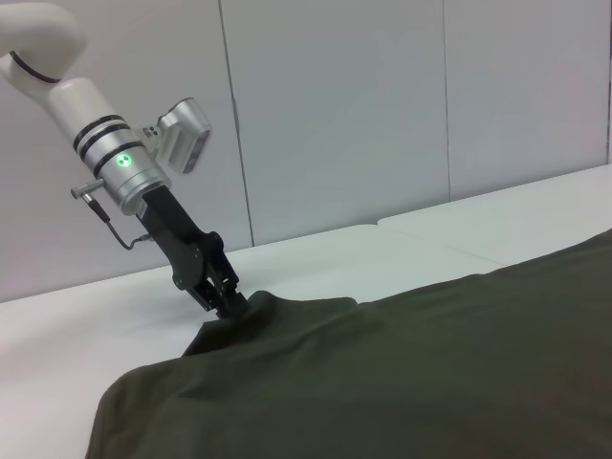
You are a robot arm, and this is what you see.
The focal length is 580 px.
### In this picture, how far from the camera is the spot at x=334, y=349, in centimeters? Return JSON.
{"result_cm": 52.5}

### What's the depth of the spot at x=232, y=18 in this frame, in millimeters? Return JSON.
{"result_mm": 826}

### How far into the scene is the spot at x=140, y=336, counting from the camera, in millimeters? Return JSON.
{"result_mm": 620}

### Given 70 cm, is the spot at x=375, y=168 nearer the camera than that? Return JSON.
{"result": false}

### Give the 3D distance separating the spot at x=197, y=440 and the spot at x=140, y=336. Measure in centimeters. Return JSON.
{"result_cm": 23.8}

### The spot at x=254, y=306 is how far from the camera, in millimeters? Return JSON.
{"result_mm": 614}

